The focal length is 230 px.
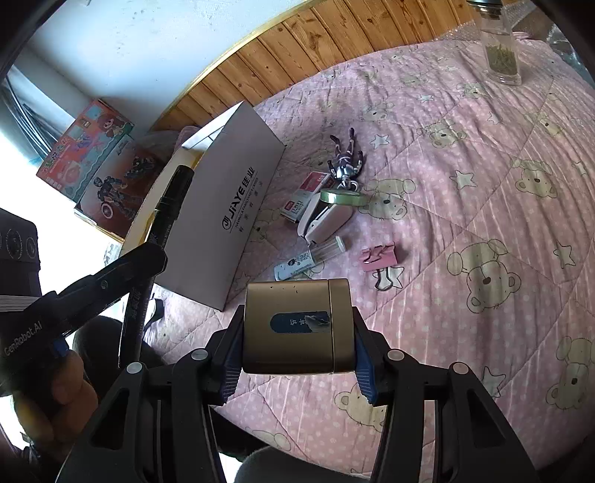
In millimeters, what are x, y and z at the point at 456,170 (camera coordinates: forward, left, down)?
(183, -163, -84)

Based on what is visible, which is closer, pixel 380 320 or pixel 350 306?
pixel 350 306

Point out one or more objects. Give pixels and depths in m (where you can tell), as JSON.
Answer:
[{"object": "white stapler", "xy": [329, 219], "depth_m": 0.227}, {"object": "pink binder clip", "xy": [380, 258], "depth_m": 0.194}, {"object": "gold tin", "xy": [298, 325], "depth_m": 0.098}, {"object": "clear tube", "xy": [309, 258]}, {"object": "tape roll", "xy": [344, 196], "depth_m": 0.211}]

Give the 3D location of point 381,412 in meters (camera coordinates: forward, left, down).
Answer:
(0.131, -0.063, 0.120)

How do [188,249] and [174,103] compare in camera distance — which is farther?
[174,103]

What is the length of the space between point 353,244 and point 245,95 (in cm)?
71.4

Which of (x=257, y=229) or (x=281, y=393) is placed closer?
(x=281, y=393)

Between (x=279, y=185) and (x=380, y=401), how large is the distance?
32.2cm

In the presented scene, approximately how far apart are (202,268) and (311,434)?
0.213 m

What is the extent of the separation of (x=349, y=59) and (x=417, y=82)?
0.313m

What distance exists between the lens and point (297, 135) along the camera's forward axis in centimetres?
38.8

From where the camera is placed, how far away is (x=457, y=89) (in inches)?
8.71

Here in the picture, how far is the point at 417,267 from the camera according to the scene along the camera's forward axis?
17.2 cm

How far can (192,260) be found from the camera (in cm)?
24.4

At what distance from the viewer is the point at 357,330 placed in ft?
0.309

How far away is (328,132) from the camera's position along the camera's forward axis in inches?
13.31

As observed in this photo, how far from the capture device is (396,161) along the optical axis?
0.767 ft

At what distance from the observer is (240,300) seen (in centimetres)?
27.2
